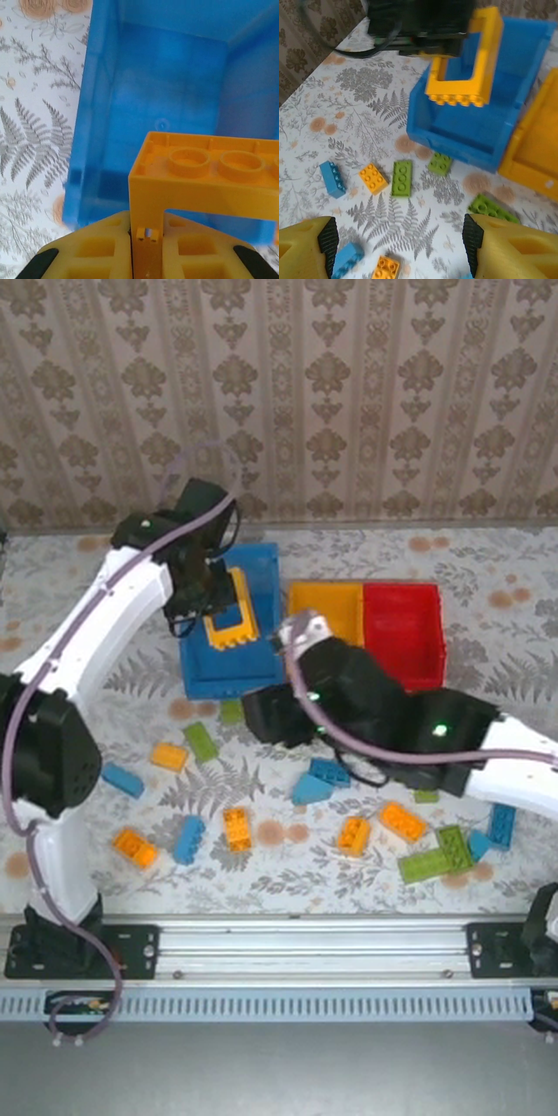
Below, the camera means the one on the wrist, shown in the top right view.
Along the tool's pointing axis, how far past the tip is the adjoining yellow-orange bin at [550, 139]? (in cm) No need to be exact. 26 centimetres.
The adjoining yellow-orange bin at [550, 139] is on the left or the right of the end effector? Right.
